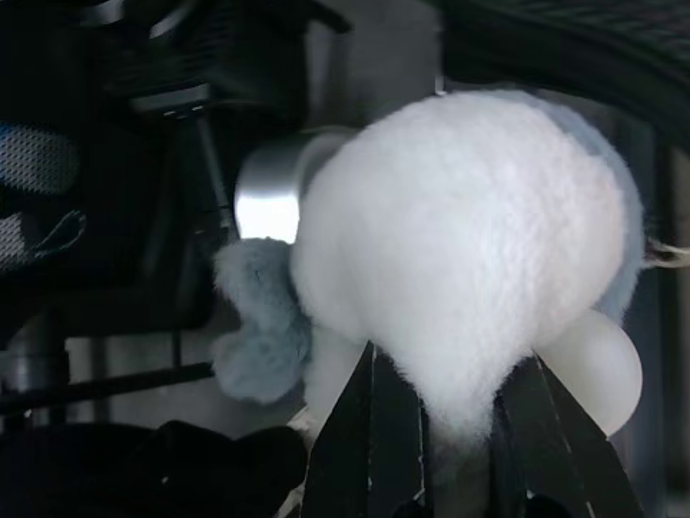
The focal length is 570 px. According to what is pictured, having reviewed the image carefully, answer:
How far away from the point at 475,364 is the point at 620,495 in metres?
0.022

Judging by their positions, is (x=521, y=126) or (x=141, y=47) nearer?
(x=521, y=126)

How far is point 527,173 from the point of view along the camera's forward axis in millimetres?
76

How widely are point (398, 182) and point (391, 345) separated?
0.023 meters

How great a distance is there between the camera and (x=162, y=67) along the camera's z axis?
249 millimetres

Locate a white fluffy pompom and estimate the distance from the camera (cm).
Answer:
[471,253], 7.2 cm

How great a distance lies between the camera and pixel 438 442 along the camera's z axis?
72 mm

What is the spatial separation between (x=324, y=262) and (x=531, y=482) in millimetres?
45

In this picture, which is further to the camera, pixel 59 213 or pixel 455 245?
pixel 59 213

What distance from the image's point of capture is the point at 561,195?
0.077m

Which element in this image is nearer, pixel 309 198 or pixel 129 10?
pixel 309 198

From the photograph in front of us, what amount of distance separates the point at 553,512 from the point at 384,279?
36mm

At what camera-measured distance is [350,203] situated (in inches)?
3.35

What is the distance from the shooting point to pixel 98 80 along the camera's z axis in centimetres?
25.2

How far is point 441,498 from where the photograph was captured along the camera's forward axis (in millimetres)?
73

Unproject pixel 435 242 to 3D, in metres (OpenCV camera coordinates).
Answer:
(0.012, -0.002, 0.074)

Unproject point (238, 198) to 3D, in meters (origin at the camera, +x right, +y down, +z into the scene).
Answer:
(-0.052, -0.029, 0.279)

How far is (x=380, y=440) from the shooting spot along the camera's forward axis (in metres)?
0.066
